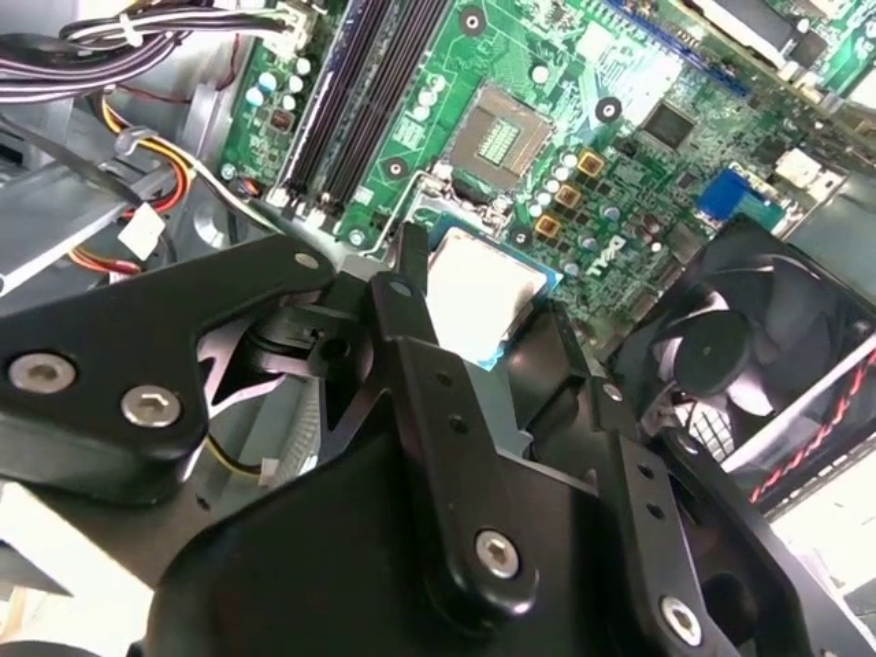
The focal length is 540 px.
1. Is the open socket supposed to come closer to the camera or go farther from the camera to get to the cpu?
closer
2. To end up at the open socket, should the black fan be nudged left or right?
left
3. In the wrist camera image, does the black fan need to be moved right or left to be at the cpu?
left
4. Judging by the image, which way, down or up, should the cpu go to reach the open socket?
up
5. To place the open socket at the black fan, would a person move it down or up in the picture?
down
